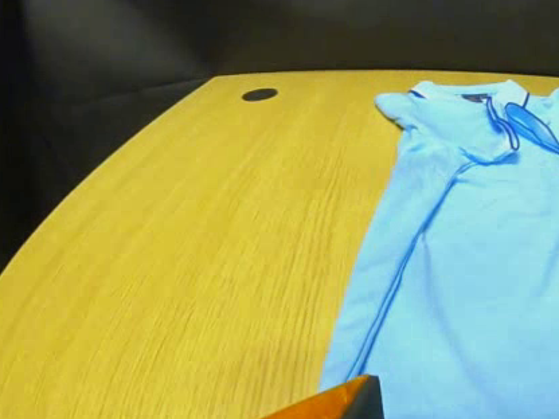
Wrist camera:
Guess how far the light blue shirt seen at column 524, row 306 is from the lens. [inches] 8.1
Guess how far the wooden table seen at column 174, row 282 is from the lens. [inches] 11.7
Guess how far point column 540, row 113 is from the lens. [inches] 17.7
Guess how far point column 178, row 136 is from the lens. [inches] 22.1
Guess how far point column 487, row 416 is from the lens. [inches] 6.2
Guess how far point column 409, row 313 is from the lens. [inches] 8.9
